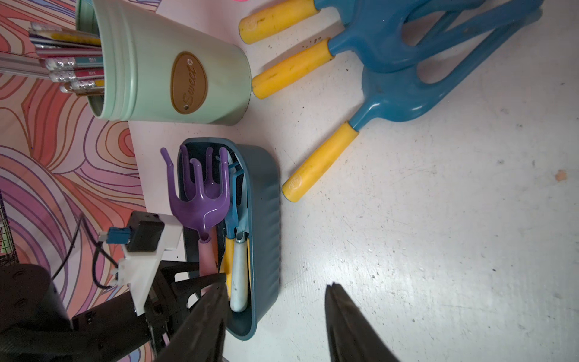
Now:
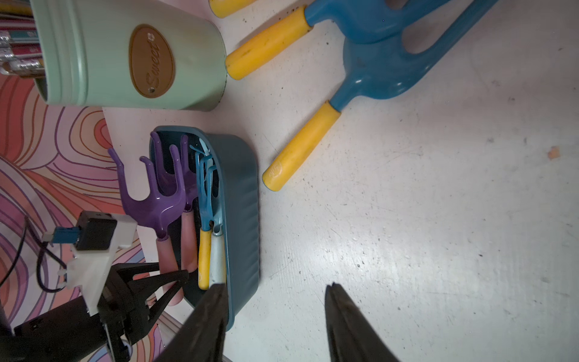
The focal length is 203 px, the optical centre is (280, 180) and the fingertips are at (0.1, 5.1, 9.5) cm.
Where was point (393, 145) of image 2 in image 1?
[408, 163]
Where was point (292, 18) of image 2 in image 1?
[316, 48]
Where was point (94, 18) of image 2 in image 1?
[147, 47]
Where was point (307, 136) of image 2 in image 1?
[326, 152]
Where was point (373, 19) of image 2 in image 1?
[390, 53]
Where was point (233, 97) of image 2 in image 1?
[255, 113]
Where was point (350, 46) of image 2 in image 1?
[369, 74]
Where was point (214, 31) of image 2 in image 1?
[242, 56]
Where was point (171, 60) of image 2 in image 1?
[205, 82]
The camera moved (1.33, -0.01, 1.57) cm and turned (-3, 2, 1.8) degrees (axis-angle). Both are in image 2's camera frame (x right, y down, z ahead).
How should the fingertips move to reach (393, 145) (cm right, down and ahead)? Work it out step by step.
In image 1: (408, 163)
Lens distortion: small
Corrected for the turn = (408, 163) rotated by (3, -2, -1.8) degrees = (398, 149)
Parallax in x = 398 − 393 = 5 px, too small to triangulate
Depth ≈ 15.9 cm
Right of the camera = (x − centre x) × depth / focal length = (393 − 280) × 15.9 / 203 = 8.9 cm
Down from the camera = (y − centre y) × depth / focal length = (145 − 180) × 15.9 / 203 = -2.7 cm
Offset = (right, down, depth) − fingertips = (8.9, -2.7, 15.9) − (0.1, 5.1, 9.5) = (8.8, -7.8, 6.4) cm
If I closed now, would that point be between the fingertips? no
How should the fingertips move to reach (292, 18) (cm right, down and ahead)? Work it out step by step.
In image 1: (316, 48)
Lens distortion: small
Corrected for the turn = (316, 48) rotated by (3, -2, -1.8) degrees = (305, 32)
Parallax in y = 32 − 18 = 14 px
Pixels from centre = 32 − 180 = -148 px
Depth = (focal length × move down − pixels from centre × move ahead) / parallax = (203 × (-0.01) − (-148) × 1.57) / 14 = (-2.03 − (-232.36)) / 14 = 230.33 / 14 = 16.5 cm
Right of the camera ≈ 1.0 cm
Down from the camera ≈ -12.3 cm
Offset = (right, down, depth) − fingertips = (1.0, -12.3, 16.5) − (0.1, 5.1, 9.5) = (0.9, -17.4, 7.0) cm
If I closed now, would that point be between the fingertips? no
